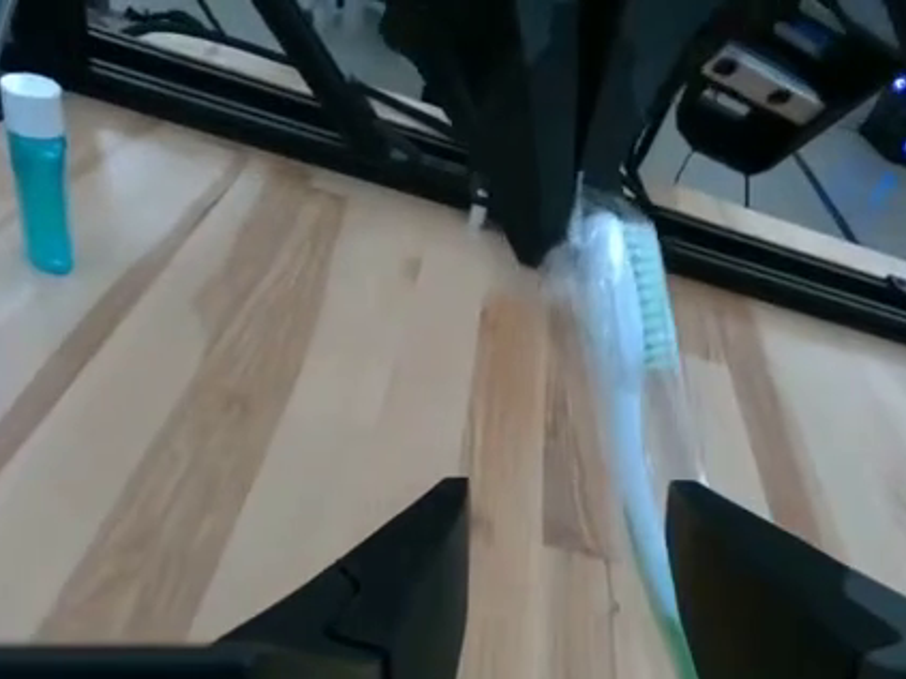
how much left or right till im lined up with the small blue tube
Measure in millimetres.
left by 228 mm
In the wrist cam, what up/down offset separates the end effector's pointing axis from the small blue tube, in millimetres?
up by 37 mm
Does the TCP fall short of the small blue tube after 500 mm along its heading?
no
